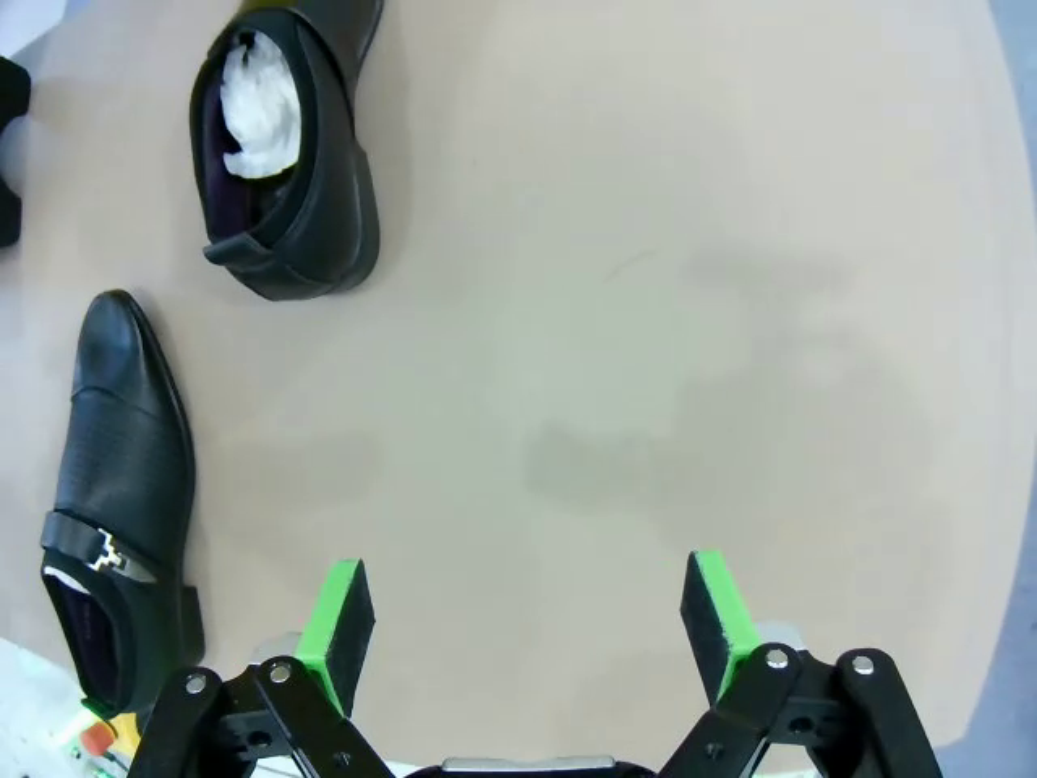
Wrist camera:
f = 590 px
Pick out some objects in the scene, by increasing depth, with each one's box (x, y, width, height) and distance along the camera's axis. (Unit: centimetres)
1. black leather shoe: [191, 0, 191, 300], 23.0 cm
2. white crumpled paper: [220, 32, 81, 148], 23.8 cm
3. black leather shoe: [42, 290, 162, 428], 28.2 cm

